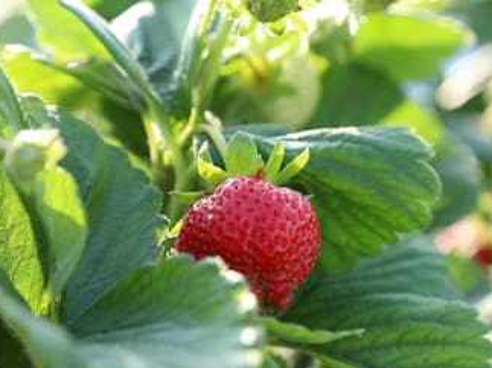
Question: How far from the camera would you say the green leaf at (107, 213) is? Report lengths in cm. Reply in plain English.
Answer: The green leaf at (107, 213) appears at a camera distance of 51.0 cm.

Question: How far from the camera would you say the red strawberry at (256, 236) is? Report lengths in cm. Reply in plain English.
Answer: The red strawberry at (256, 236) appears at a camera distance of 51.4 cm.

Question: How far from the camera would you say the strawberry calyx at (246, 161) is? Report lengths in cm. Reply in plain English.
Answer: The strawberry calyx at (246, 161) appears at a camera distance of 52.0 cm.

Question: check: width of the red strawberry at (256, 236) < 2 cm?
Answer: No

